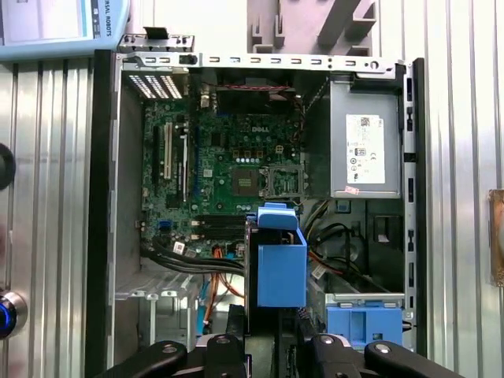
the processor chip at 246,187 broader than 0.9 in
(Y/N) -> Y
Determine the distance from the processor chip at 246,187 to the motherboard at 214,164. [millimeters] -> 60 mm
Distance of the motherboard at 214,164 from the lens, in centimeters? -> 48.4 cm
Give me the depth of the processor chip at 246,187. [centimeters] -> 48.2 cm
